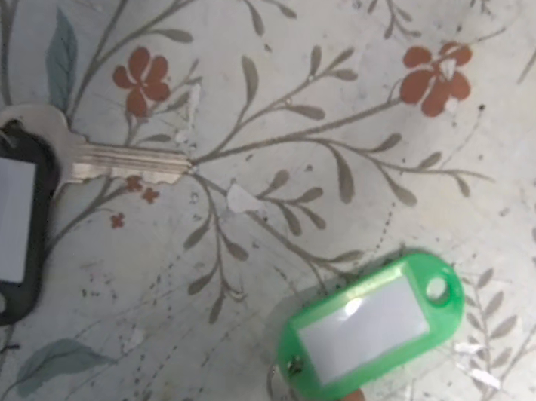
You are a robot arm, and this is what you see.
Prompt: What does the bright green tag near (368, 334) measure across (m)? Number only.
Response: 0.022

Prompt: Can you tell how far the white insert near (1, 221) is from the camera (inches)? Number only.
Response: 5.2

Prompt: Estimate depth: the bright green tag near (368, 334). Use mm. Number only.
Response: 126

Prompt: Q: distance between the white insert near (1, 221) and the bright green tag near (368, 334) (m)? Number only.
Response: 0.098

